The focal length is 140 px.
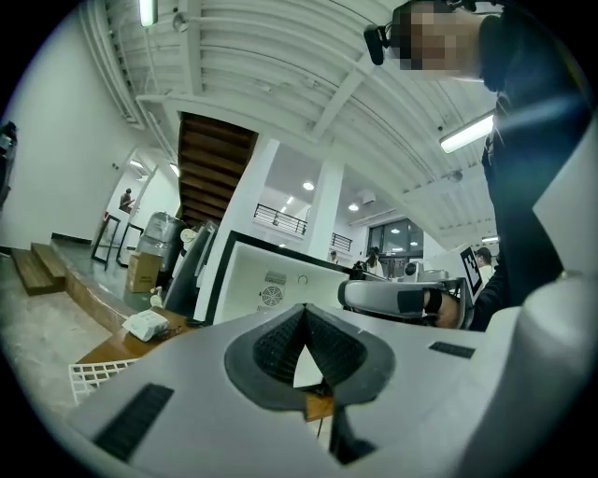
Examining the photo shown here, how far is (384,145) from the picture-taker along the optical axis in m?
1.53

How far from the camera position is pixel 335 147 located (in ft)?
5.49

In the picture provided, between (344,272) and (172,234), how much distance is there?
2448 millimetres

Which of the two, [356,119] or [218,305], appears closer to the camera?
[218,305]

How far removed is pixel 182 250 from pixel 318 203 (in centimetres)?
193.2

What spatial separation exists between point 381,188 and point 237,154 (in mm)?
2305

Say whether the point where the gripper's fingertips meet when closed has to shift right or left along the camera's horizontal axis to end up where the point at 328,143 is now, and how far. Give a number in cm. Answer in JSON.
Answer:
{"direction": "right", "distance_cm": 36.1}

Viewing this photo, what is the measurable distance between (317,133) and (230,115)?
3.649 ft

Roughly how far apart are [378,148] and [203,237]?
237.5 centimetres

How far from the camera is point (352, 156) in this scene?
176.6 cm

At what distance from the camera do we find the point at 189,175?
2081 mm

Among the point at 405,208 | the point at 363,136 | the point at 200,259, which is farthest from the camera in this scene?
the point at 405,208

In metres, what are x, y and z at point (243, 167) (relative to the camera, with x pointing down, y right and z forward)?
(-1.150, -0.948, 2.095)

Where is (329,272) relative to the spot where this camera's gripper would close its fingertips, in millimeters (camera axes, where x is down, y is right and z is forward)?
(63, 86, 341)

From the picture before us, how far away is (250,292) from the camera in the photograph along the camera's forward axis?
0.53 m

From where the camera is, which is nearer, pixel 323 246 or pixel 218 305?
pixel 218 305

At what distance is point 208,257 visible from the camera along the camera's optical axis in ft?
4.06

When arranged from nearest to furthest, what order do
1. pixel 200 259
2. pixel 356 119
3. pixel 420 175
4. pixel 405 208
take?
pixel 200 259 → pixel 356 119 → pixel 420 175 → pixel 405 208

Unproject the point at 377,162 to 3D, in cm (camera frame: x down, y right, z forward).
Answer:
(-113.4, 117.5, 185.0)

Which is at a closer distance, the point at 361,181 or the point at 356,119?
the point at 356,119

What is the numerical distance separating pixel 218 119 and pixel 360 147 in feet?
6.43

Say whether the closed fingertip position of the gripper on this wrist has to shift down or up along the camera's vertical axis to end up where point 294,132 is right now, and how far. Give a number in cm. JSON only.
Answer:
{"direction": "up", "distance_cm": 133.1}

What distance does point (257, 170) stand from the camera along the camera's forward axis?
1516 mm

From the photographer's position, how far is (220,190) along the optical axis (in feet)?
7.60

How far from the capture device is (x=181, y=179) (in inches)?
80.01

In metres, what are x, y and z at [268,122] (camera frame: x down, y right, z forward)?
(-1.370, -0.385, 1.391)

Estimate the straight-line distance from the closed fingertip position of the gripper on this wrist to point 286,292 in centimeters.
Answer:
51.8
